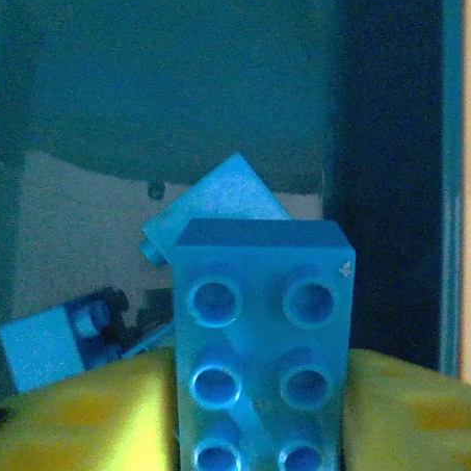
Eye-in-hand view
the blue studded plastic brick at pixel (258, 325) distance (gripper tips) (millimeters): 25
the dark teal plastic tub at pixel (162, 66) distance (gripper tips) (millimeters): 122
